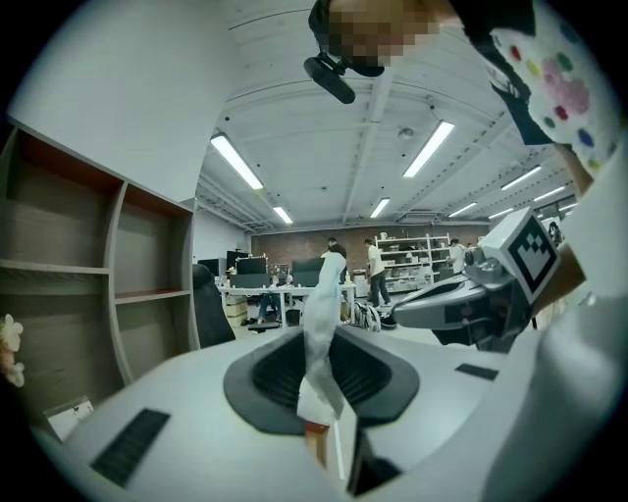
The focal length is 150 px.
Measured in 3D, the distance from the tissue at (321, 339) to the point at (425, 297) is 0.14m.
The point at (411, 257) sits deeper in the scene than the point at (392, 183), by 1.27m.
Looking through the camera, the point at (200, 181) is about 2.23m away.
From the viewpoint of this photo, the point at (317, 346) is 0.09m away.
The tissue at (321, 339) appears at a camera distance of 0.09m.
Measured point to point, the point at (435, 184) and the point at (411, 257) are 2.38m apart.
